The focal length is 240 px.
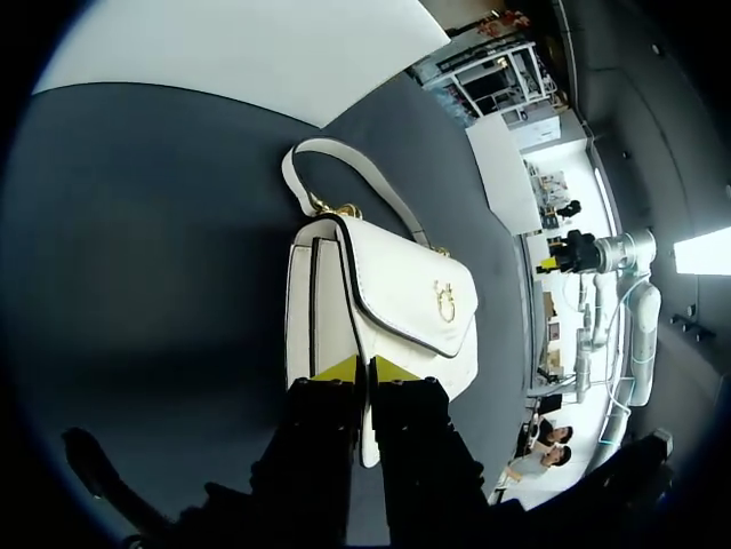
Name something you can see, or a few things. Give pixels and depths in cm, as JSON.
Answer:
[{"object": "bag", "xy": [393, 300], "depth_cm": 12.3}, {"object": "gold clasp", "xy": [440, 300], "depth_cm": 15.6}]

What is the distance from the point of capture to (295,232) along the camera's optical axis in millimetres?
173

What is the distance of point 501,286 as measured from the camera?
1.943 feet

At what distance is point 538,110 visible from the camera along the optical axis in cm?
270.9

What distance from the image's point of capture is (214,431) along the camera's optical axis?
10.3 cm

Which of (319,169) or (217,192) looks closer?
(217,192)

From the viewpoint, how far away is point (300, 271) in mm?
153

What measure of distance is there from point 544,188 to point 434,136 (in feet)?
19.271

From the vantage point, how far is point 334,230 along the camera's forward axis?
0.131m

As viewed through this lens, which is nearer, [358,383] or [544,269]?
[358,383]

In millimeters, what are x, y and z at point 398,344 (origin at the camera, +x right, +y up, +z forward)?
(18, -39, 128)

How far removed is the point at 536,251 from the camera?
145.4 cm

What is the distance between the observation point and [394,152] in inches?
11.72

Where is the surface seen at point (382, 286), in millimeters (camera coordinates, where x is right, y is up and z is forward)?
(8, -7, 120)

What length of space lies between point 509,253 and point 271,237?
860mm

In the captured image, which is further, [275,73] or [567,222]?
[567,222]

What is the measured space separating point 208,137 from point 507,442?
1015 millimetres

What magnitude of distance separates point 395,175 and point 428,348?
22.5 centimetres
